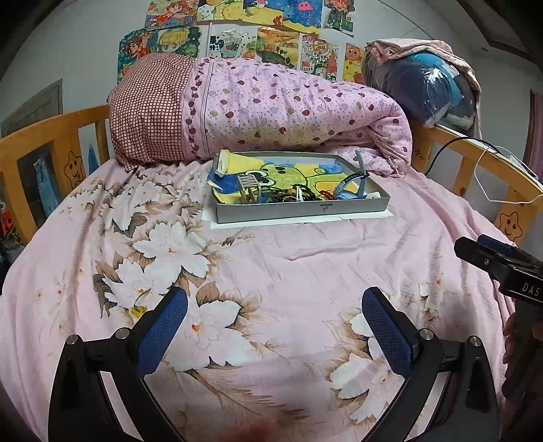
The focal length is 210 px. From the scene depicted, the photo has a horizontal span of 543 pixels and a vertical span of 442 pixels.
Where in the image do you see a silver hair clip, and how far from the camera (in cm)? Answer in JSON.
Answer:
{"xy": [249, 188], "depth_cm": 33.6}

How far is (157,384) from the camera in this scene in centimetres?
11.7

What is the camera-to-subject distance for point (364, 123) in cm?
49.4

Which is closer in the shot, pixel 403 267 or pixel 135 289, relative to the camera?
pixel 135 289

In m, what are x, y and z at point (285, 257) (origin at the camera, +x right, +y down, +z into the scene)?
(0.017, 0.036, 0.269)

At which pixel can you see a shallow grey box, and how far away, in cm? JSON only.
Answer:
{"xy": [302, 211], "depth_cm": 34.5}

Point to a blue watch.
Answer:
[349, 185]

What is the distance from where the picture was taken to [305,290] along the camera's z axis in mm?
229

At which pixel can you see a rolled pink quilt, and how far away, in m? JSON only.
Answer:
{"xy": [271, 108], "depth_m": 0.449}

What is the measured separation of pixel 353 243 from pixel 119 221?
0.385 meters

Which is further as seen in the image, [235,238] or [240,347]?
[235,238]

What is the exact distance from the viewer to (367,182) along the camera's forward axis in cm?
45.8

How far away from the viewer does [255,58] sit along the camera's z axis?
2.904 ft

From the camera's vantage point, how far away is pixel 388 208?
0.408 m

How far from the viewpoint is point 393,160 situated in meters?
0.535

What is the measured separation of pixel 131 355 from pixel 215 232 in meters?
0.256

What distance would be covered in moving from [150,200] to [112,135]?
293mm

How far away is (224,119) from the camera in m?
0.443

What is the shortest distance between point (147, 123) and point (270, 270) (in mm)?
469

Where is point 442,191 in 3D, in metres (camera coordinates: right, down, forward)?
(0.511, -0.115, 0.466)

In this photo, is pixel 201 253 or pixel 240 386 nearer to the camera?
pixel 240 386
